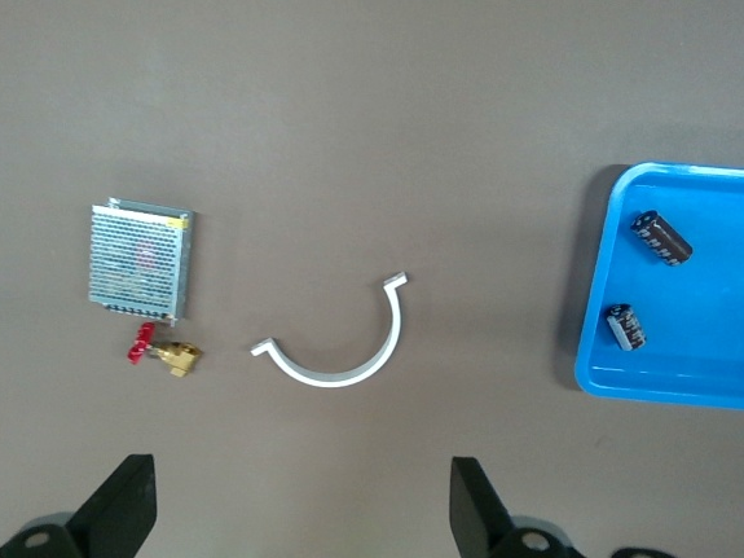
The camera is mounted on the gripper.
Is the white curved clip at x=325, y=379 too far for the gripper's fingertips, given they can travel 70 cm at most? Answer in JSON.
Answer:
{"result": false}
To bring the white curved clip at x=325, y=379 to the perforated metal box at x=141, y=242, should the robot move it toward the left or the right side of the image? Answer in JSON.
Answer:
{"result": "left"}
To get to the white curved clip at x=325, y=379, does the perforated metal box at x=141, y=242 need to travel up or down in the frame? Answer in JSON.
Answer:
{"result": "down"}
Does forward motion of 30 cm put the gripper's fingertips on the far side of the point level with the perforated metal box at x=141, y=242? Answer in JSON.
Answer:
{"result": false}
